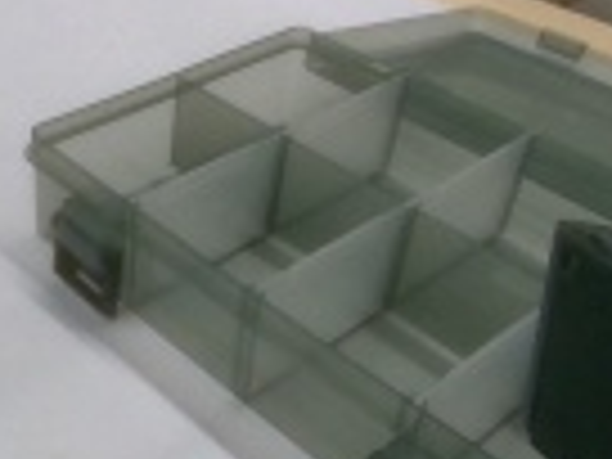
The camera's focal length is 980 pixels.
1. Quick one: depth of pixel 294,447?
26.6 cm
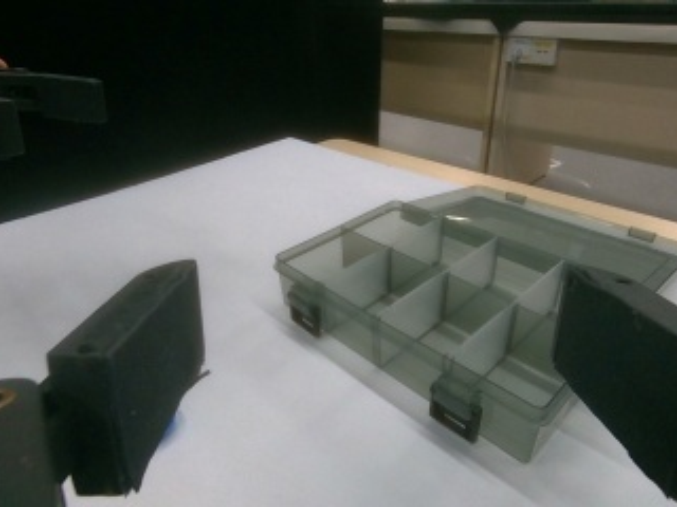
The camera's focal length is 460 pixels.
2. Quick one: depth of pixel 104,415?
6.2 cm
